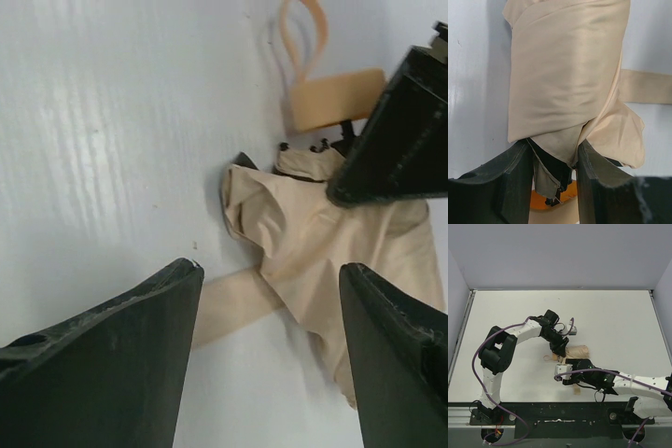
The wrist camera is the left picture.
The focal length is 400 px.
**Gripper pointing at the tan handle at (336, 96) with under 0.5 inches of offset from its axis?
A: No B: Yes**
A

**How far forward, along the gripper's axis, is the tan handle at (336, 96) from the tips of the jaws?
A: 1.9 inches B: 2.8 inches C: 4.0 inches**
C

